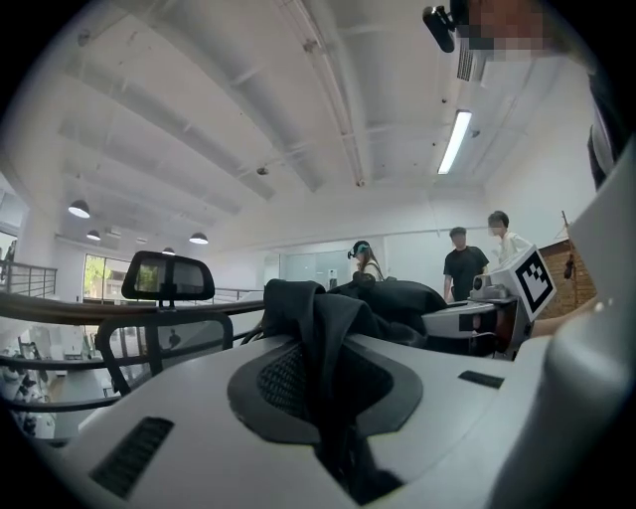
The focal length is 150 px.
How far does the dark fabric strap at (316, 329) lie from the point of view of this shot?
Somewhere near 9.1 cm.
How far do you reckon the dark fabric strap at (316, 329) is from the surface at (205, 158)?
My estimate is 392.0 cm.
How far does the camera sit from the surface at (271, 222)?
Around 405.5 cm.
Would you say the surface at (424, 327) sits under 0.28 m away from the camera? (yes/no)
Yes.
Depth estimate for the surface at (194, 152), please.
Its depth is about 218.3 cm.
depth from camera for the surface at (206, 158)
233.7 cm from the camera.
